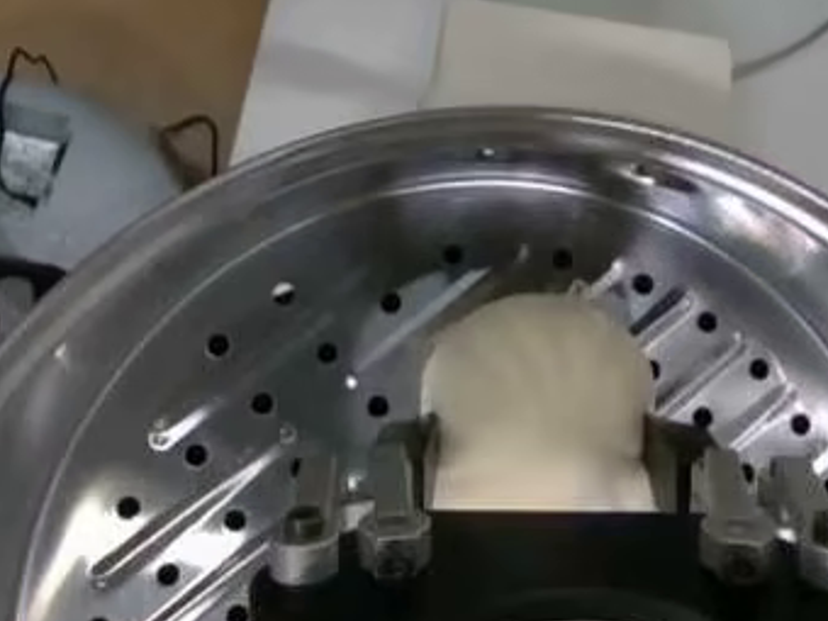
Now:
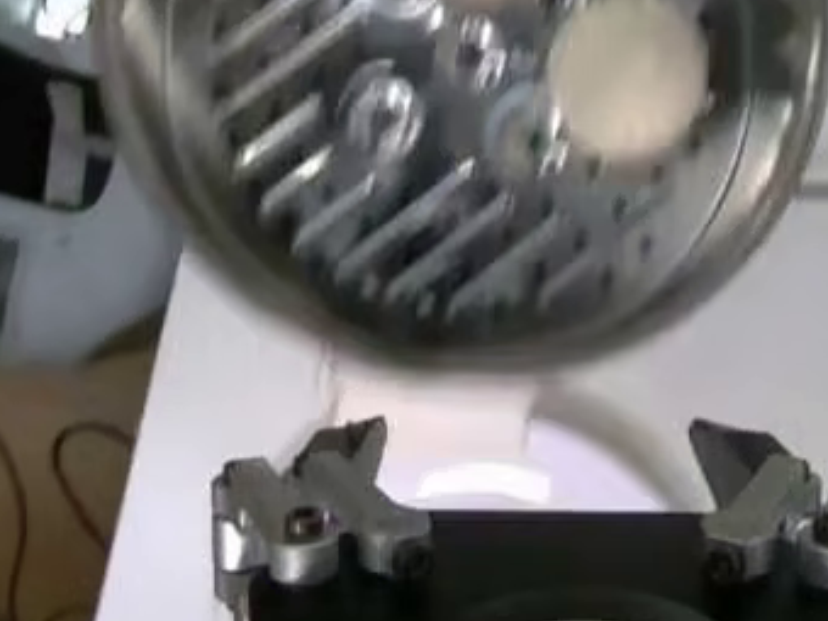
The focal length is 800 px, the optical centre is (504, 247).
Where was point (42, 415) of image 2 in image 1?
out of view
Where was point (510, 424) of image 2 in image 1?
out of view
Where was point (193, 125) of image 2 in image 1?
out of view
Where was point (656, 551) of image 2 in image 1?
on the gripper
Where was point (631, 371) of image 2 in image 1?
out of view
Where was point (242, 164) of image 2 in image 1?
out of view
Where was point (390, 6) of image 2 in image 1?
hidden
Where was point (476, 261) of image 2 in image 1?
out of view
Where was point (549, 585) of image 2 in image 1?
on the gripper
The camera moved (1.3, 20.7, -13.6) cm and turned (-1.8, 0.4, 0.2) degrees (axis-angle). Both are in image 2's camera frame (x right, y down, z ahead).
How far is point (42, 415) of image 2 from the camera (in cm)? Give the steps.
In image 1: out of view, so can't triangulate
Estimated depth ≈ 121.2 cm
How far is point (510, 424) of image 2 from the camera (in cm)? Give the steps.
In image 1: out of view, so can't triangulate
Estimated depth ≈ 32.8 cm
